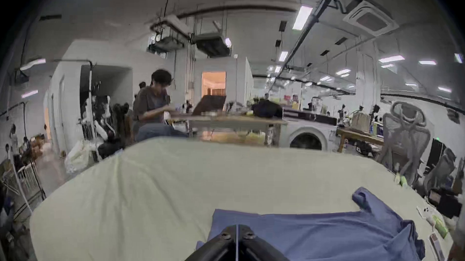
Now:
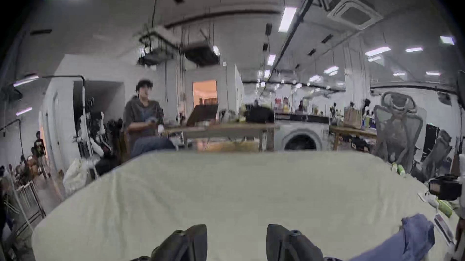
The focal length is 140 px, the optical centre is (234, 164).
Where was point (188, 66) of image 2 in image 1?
[199, 56]
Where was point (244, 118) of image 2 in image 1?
[251, 112]
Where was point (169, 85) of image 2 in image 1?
[178, 73]
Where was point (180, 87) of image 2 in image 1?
[189, 76]
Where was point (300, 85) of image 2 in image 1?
[310, 84]
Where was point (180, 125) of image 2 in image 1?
[186, 113]
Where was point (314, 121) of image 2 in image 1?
[322, 121]
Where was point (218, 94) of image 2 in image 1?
[227, 86]
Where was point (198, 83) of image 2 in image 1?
[207, 73]
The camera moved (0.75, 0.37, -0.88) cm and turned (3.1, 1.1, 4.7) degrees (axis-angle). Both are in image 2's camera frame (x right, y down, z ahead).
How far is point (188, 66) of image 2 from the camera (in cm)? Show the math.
In image 1: (199, 56)
Lens distortion: too large to triangulate
Depth ≈ 500.3 cm
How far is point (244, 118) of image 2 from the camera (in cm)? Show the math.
In image 1: (251, 112)
Lens distortion: small
Without the rotation = (251, 112) rotated by (-3.1, -1.1, -4.7) degrees = (244, 119)
Disparity in y = 119 − 118 = 1 px, too small to triangulate
Depth ≈ 128.6 cm
